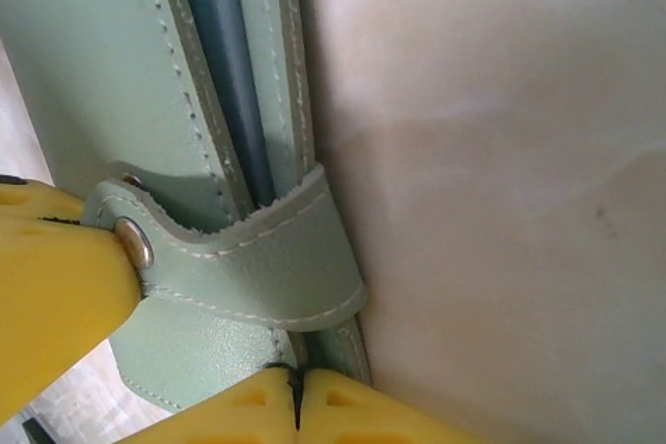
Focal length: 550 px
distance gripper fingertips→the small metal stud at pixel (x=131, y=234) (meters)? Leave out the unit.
0.040
